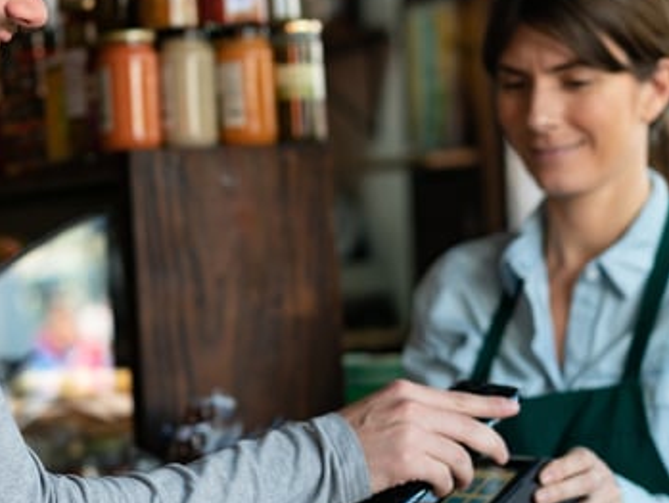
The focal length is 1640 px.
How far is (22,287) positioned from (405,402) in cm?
148

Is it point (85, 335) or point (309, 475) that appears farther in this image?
point (85, 335)

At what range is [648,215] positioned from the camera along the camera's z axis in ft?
6.86

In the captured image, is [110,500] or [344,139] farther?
[344,139]

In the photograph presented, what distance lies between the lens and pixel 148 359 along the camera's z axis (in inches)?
86.5

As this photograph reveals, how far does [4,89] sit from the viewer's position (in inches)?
104

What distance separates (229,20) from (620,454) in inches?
31.2

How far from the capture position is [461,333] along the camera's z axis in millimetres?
2203

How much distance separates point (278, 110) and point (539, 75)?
39 cm

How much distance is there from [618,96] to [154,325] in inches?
26.4

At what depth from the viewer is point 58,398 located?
2918 mm

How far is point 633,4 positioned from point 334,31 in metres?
2.66

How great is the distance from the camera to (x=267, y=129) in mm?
2285

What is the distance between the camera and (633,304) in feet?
6.75

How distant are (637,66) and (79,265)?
1034 mm

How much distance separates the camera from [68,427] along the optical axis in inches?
99.8

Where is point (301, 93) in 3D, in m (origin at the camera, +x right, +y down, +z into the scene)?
(-0.05, -0.22, 2.29)

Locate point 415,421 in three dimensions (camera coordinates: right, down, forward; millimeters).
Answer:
(72, 152, 1479)

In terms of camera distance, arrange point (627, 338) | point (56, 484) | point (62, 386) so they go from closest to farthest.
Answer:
point (56, 484) < point (627, 338) < point (62, 386)

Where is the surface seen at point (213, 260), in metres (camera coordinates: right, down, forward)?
(-0.17, 0.01, 2.25)

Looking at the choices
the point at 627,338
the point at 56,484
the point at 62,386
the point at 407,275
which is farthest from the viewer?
the point at 407,275

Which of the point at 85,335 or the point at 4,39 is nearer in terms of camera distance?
the point at 4,39

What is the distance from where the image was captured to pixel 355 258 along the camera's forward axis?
195 inches
